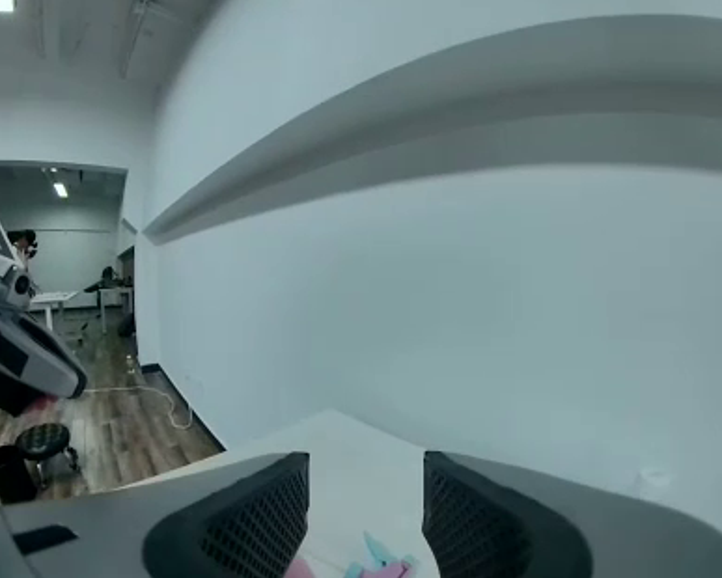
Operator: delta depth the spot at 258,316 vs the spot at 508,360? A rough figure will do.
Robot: My estimate is 594 mm.
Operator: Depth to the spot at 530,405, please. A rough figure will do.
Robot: Approximately 416 mm.
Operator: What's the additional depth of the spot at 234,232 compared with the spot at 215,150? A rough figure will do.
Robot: 223 mm more distance.
